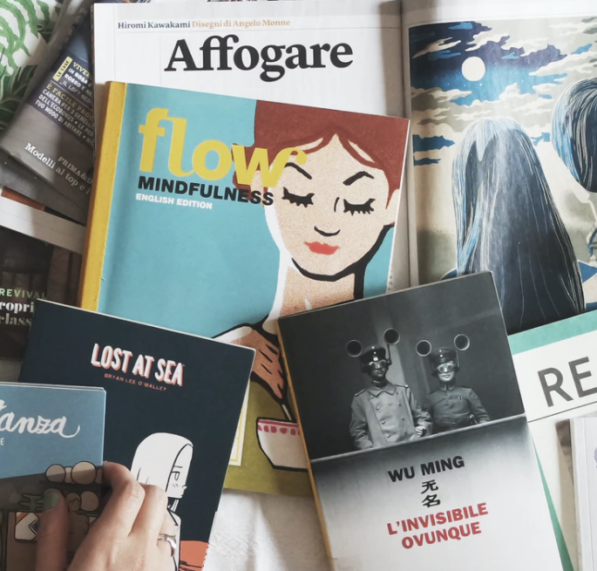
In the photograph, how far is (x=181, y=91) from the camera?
0.69 meters

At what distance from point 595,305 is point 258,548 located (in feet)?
1.23

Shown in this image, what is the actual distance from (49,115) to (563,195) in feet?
1.54

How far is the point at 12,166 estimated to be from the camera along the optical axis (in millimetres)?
681

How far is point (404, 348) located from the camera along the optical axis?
0.68 m

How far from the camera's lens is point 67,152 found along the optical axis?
686 mm

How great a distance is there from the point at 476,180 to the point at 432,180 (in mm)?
40

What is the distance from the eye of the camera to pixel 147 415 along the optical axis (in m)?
0.65

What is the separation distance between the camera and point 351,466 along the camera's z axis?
0.67 metres

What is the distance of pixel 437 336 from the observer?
69cm

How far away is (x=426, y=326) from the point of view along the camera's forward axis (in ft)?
2.26

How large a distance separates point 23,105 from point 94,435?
30cm

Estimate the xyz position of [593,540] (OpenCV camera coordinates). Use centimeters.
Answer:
(26, 23, 69)

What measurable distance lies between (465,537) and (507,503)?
0.16ft

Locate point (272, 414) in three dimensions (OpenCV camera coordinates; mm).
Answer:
(-23, 115, 680)

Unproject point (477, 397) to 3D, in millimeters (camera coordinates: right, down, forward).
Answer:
(158, 100, 686)

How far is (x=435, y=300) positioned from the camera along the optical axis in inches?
27.2

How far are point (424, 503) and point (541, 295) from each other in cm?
22
